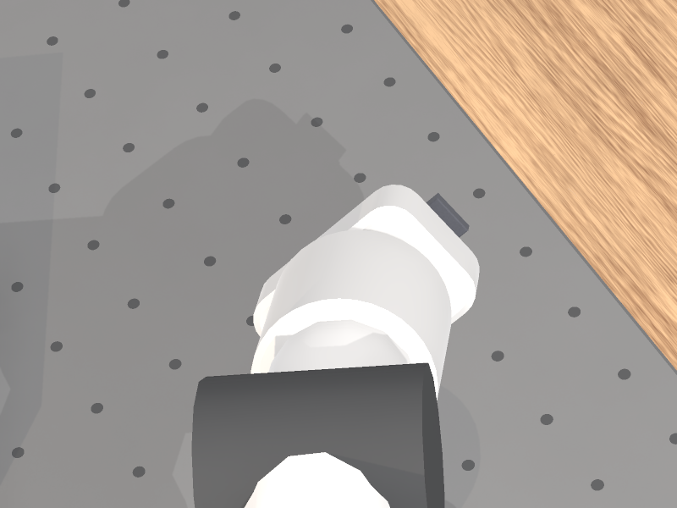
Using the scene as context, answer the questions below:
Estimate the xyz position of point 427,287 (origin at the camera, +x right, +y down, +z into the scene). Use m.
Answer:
(0.035, 0.013, 1.187)

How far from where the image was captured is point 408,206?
1.211 metres

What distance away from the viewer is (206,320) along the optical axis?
140.3 centimetres

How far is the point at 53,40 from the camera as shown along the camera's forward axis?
1512mm

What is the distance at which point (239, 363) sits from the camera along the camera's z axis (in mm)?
1386

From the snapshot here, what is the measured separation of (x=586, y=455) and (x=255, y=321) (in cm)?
18.5

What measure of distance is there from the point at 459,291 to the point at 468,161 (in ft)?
0.749

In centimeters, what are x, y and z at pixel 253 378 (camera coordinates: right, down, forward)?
(-3.0, 4.4, 108.6)

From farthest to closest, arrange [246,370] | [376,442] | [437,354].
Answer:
[246,370], [437,354], [376,442]

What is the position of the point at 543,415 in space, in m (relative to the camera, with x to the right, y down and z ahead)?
(0.090, 0.071, 1.349)

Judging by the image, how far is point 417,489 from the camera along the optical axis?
3.450ft

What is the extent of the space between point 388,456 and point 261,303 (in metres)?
0.188

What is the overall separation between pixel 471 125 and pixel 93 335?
20.5 cm

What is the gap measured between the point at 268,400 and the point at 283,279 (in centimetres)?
13.6

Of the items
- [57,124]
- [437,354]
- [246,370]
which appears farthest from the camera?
[57,124]

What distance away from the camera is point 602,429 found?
1340 mm

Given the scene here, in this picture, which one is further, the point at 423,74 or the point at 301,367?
the point at 423,74

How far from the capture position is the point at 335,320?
1.145 m

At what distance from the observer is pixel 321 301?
1.146 meters

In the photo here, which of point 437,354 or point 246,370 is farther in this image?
point 246,370

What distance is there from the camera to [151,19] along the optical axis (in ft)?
4.958

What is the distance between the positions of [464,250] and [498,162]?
210 mm
